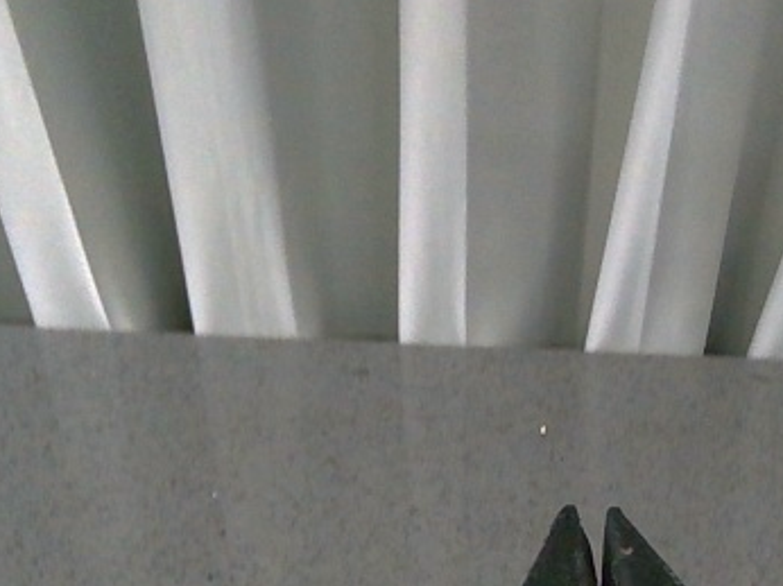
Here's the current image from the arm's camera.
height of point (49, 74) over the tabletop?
It's 195 mm up.
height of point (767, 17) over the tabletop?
It's 238 mm up.
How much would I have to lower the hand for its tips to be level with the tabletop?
The drop is 272 mm.
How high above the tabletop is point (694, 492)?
It's 0 mm up.
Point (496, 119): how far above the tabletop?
It's 173 mm up.
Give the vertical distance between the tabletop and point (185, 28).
It's 225 mm up.
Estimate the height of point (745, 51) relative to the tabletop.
It's 220 mm up.
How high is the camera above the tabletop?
It's 344 mm up.
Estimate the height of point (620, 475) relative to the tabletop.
Its height is 0 mm.
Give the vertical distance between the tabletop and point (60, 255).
Its height is 67 mm.
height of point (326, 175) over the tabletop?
Its height is 122 mm.
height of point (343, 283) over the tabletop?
Its height is 36 mm.
